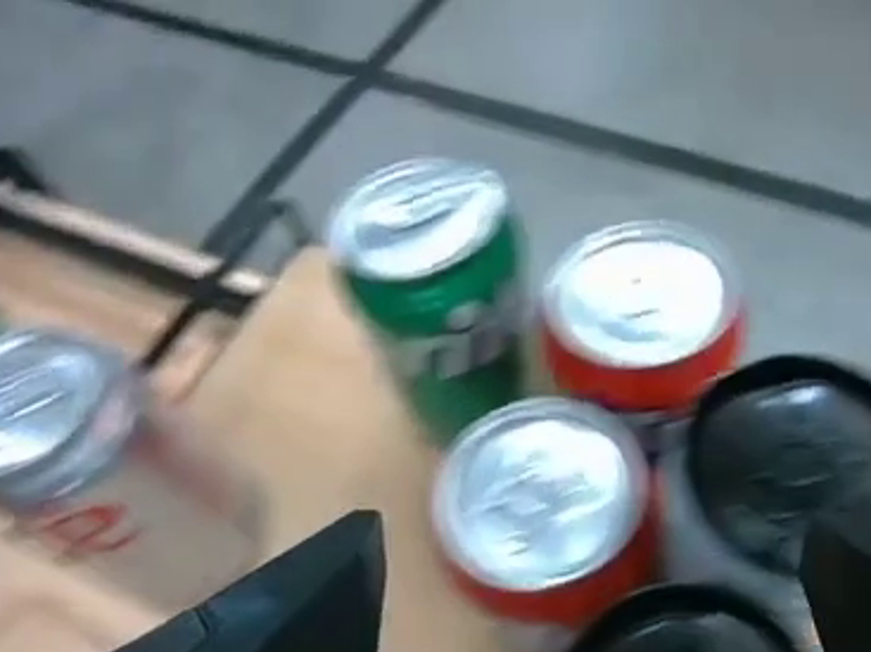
The horizontal offset in the image from the tool tip to the silver Diet Coke can seen at 53,437 is 16 centimeters left.
The approach-axis offset between the TCP and the green Sprite can seen at 421,221 is 16 centimeters.
With respect to the fingers, the green Sprite can seen at 421,221 is located on the left.
The up/down offset of the green Sprite can seen at 421,221 from the tool axis, in the end effector's frame, is 3 centimeters up.
